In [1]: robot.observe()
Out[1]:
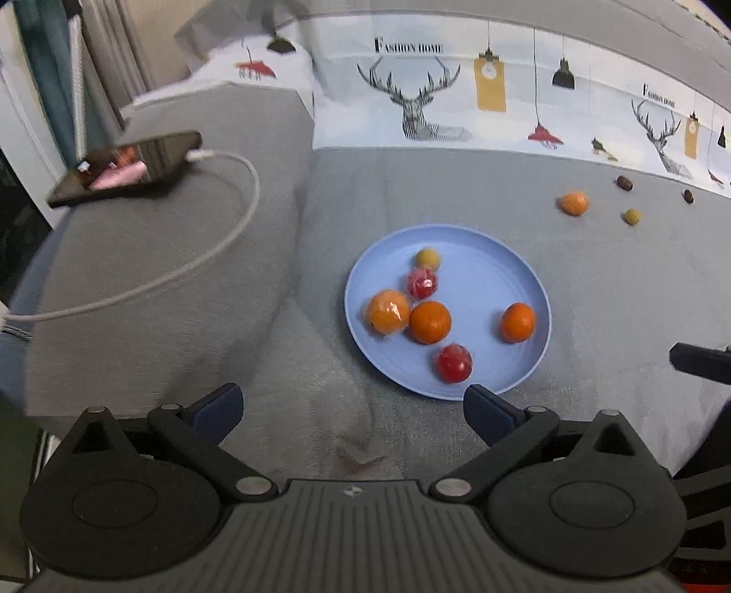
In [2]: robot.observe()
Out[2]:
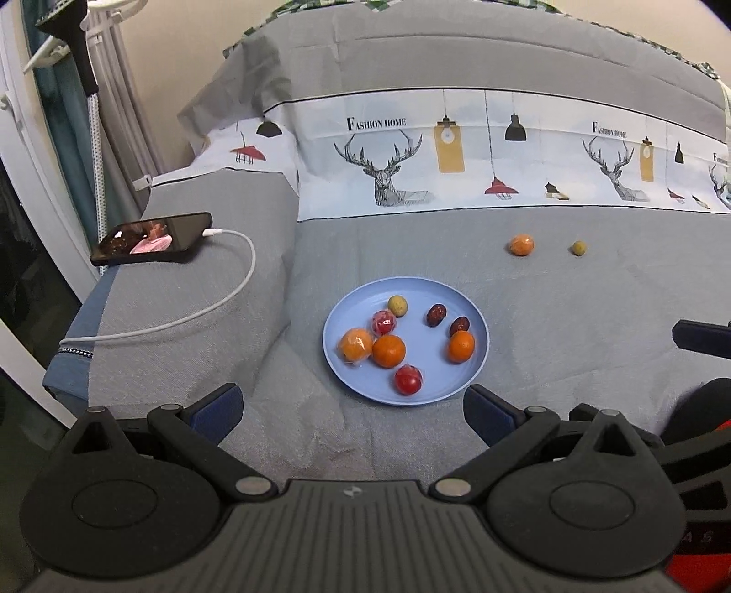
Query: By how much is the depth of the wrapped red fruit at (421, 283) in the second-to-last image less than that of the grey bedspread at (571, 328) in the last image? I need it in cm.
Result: 8.1 cm
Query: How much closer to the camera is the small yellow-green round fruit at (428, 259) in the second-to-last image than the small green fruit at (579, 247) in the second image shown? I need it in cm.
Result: 14.7 cm
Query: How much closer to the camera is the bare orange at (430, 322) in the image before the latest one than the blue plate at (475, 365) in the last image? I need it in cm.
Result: 8.0 cm
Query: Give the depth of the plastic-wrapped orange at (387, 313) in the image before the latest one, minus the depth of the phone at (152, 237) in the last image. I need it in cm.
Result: -4.8 cm
